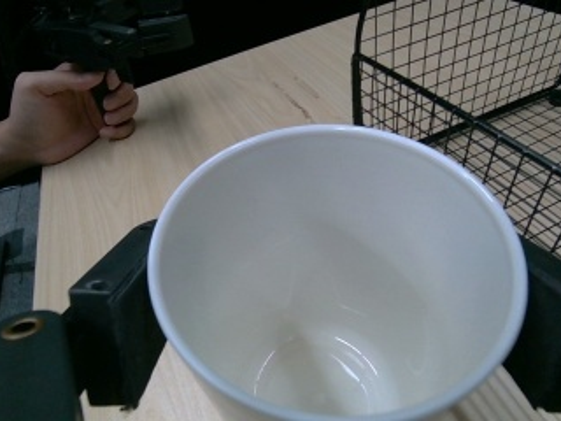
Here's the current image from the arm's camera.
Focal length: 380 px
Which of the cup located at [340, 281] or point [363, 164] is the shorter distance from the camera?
Point [363, 164].
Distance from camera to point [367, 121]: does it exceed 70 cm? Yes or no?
No.
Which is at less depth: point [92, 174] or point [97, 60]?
Point [97, 60].
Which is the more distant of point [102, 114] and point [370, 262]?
Point [102, 114].
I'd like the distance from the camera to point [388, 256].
About 9.8 cm.
